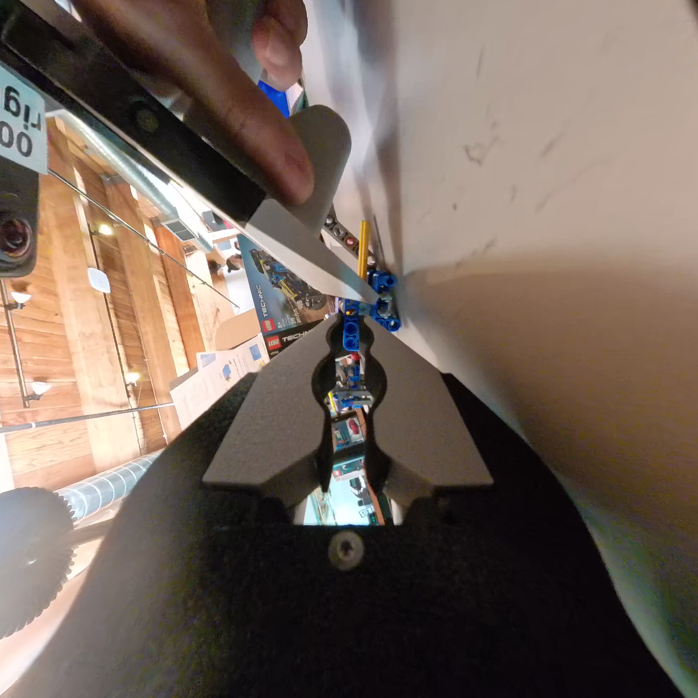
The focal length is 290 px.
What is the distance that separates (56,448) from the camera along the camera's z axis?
2.713 metres

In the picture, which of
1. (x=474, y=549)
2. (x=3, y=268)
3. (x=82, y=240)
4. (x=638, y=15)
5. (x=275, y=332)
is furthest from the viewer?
(x=82, y=240)

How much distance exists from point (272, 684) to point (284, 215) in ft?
0.390

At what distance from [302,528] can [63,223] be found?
474.6 cm

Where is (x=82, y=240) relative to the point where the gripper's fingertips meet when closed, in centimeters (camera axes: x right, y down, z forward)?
(-299.3, -120.8, 313.5)

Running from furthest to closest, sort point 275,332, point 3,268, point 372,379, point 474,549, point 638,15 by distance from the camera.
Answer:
point 275,332 > point 3,268 > point 372,379 > point 474,549 > point 638,15

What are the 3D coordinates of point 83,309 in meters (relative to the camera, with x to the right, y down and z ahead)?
(-2.885, -0.425, 3.182)

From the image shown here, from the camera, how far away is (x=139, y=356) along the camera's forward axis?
4218 millimetres

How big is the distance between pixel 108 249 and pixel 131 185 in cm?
132.0

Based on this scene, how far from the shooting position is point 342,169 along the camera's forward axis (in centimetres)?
12.2

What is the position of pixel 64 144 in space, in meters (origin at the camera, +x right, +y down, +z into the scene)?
(-3.458, -2.485, 3.565)

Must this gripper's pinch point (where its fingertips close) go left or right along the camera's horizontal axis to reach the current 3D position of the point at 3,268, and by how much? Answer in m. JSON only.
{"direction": "left", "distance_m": 0.147}

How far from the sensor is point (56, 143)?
3434 mm

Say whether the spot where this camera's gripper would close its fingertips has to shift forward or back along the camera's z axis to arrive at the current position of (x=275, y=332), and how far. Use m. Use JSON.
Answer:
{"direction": "forward", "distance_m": 0.325}

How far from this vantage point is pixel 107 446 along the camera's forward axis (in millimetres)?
3080

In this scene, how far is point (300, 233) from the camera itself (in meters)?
0.115

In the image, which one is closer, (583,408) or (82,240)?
(583,408)

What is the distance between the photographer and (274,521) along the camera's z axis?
5.7 cm

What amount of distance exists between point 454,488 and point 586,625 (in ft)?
0.085

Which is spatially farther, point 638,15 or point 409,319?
point 409,319

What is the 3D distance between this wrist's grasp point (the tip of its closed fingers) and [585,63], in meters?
0.122

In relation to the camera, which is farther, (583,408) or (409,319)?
(409,319)

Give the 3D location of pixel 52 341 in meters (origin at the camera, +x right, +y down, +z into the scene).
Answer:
(-2.998, -0.072, 2.958)

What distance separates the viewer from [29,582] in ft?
2.993

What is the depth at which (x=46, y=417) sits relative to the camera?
8.887 ft

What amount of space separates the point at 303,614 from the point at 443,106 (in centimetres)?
10.0
